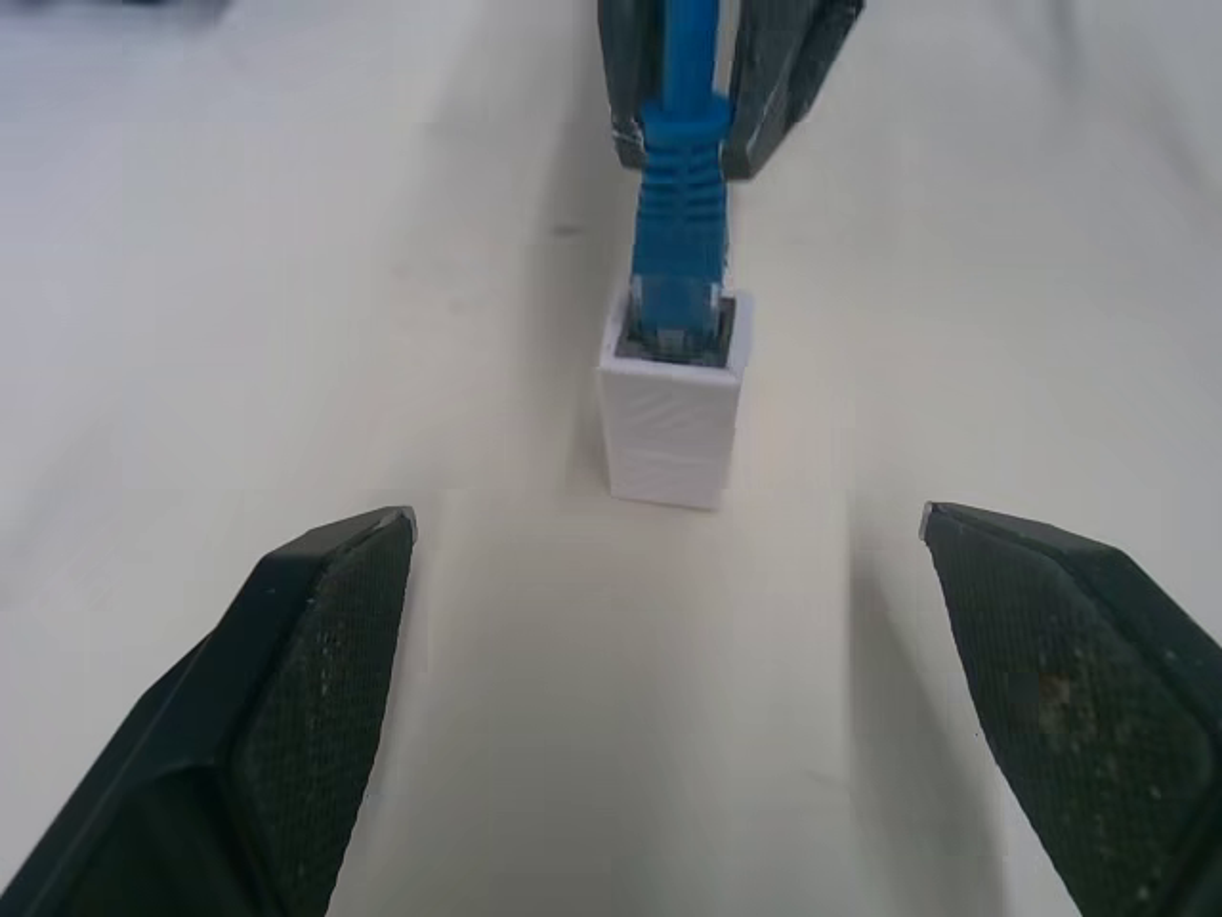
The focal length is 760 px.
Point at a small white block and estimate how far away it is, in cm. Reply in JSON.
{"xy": [669, 415], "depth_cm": 10.5}
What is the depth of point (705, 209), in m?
0.091
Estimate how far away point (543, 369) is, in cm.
14.6
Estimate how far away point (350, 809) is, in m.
0.077
